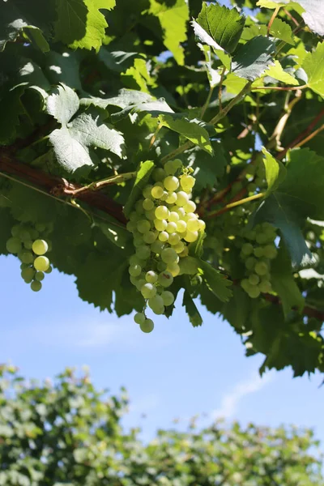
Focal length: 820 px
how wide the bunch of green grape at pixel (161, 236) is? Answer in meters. around 0.076 m
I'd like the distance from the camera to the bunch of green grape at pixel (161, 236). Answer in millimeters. around 886 mm
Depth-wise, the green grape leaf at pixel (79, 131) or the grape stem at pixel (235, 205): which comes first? the green grape leaf
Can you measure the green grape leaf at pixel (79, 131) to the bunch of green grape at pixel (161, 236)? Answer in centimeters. around 14.7 cm
